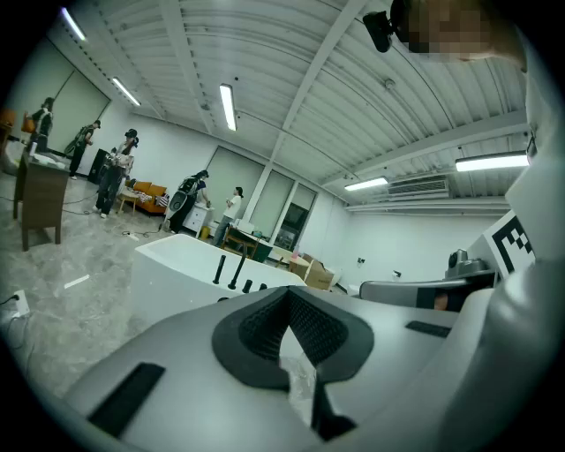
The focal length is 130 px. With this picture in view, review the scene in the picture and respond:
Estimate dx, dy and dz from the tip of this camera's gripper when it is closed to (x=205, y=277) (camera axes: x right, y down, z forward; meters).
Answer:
(-0.517, 0.286, 0.648)

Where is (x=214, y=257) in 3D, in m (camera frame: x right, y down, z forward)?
(-0.756, 0.348, 1.327)

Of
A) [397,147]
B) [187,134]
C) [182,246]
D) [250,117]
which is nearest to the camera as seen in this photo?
[182,246]

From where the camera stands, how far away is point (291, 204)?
4.019 meters

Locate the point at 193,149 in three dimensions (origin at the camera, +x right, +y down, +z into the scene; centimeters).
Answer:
(-251.5, -210.6, 301.8)

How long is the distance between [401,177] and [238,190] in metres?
3.452

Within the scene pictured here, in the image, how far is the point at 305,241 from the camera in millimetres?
4047

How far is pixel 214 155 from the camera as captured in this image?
3.288 m

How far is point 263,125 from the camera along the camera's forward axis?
7.787 ft

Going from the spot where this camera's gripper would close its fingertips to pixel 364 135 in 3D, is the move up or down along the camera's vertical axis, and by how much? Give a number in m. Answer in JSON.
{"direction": "up", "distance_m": 1.459}

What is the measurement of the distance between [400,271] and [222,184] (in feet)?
16.054

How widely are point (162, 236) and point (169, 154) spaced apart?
2510 millimetres

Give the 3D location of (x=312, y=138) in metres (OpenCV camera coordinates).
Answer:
(0.533, -1.671, 2.277)

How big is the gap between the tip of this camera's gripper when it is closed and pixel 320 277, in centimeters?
320.8

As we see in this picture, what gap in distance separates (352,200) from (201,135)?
16.719ft

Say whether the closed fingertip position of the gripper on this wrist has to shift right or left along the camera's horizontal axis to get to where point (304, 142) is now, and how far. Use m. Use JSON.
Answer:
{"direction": "right", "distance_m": 0.358}

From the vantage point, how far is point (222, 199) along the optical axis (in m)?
3.452

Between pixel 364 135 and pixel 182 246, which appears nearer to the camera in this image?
pixel 182 246

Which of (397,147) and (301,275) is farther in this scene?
(301,275)

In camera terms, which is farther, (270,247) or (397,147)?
(270,247)

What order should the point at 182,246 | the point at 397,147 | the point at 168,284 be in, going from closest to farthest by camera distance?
1. the point at 168,284
2. the point at 182,246
3. the point at 397,147

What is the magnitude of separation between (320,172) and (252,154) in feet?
6.548

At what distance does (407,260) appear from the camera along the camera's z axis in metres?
2.236

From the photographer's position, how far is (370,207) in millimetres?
3247

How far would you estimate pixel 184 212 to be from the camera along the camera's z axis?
245.5cm

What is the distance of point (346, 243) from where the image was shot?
4170 mm

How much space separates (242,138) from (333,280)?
4.680 metres
